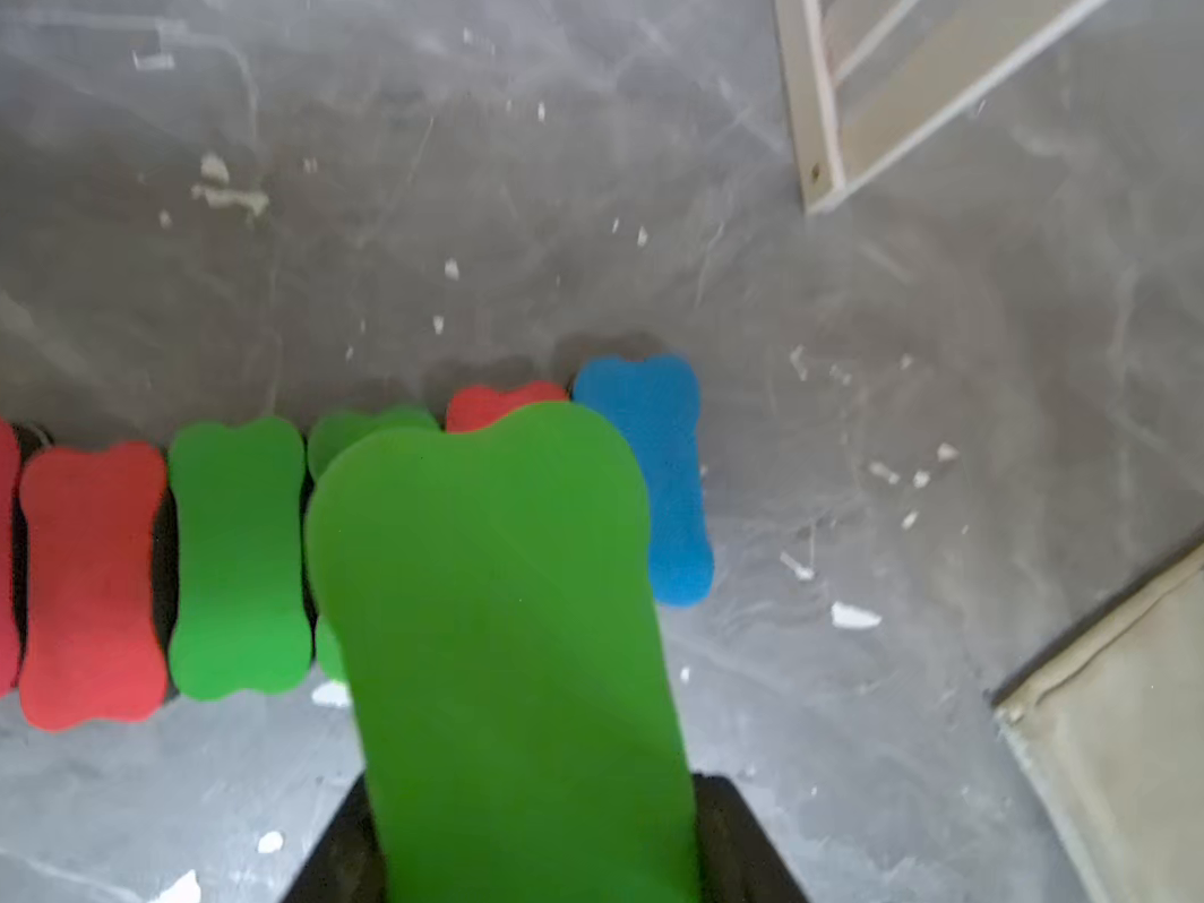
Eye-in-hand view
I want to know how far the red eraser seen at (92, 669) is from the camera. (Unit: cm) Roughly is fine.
about 20cm
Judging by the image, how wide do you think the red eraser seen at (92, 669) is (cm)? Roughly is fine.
about 3cm
